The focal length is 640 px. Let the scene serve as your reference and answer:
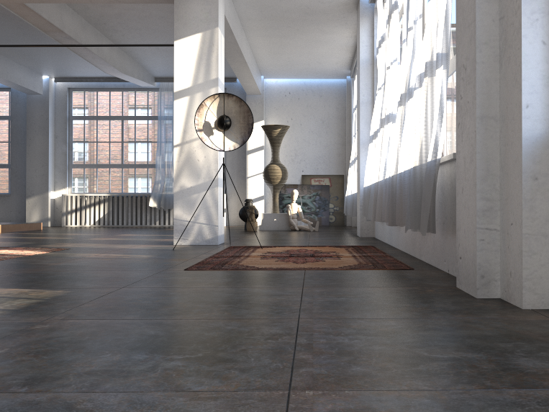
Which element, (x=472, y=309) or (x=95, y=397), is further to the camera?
(x=472, y=309)

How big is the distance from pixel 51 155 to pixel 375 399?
1721 centimetres

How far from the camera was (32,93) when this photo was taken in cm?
1704

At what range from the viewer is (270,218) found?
548 inches

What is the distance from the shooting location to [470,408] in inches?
59.8

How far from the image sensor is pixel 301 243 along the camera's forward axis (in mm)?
8797

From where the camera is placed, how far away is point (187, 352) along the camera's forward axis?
2176 millimetres

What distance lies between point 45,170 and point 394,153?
1339cm

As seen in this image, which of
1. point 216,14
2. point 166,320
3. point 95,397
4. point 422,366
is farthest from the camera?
point 216,14

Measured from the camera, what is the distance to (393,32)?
7515 millimetres

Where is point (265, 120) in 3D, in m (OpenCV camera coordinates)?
(-0.23, -2.32, 17.39)

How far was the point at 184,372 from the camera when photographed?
6.30ft

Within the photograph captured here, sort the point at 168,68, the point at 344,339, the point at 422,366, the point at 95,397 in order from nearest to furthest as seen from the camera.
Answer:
1. the point at 95,397
2. the point at 422,366
3. the point at 344,339
4. the point at 168,68

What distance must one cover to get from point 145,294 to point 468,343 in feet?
6.60

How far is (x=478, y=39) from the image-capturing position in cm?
335

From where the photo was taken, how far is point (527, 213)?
9.75 feet

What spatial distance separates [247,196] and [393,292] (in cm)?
1350

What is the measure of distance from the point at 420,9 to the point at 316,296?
3.41 metres

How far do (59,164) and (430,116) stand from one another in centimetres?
1478

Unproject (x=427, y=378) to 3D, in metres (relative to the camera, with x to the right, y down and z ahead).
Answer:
(0.44, 0.49, 1.79)

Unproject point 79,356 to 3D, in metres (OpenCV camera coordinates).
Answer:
(-0.64, 0.49, 2.15)

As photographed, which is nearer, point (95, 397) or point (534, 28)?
point (95, 397)

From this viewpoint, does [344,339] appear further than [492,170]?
No
